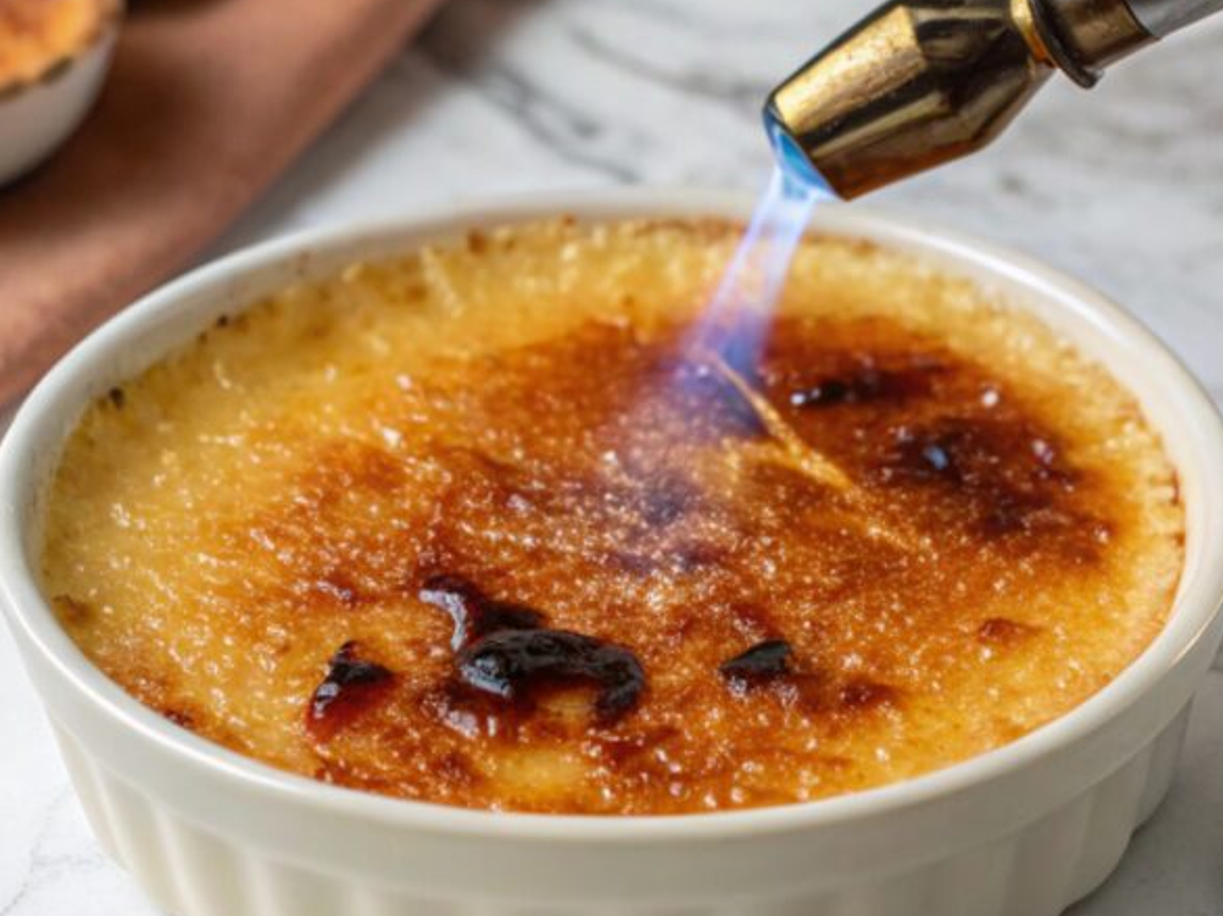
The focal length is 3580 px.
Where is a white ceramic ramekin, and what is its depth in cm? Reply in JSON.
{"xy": [618, 875], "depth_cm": 35.5}
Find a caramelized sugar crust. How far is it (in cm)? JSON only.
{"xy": [614, 522], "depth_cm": 41.5}
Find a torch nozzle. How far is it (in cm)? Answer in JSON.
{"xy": [950, 67], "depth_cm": 37.6}
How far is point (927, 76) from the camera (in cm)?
37.7
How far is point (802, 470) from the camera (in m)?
0.425
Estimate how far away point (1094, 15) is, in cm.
37.1
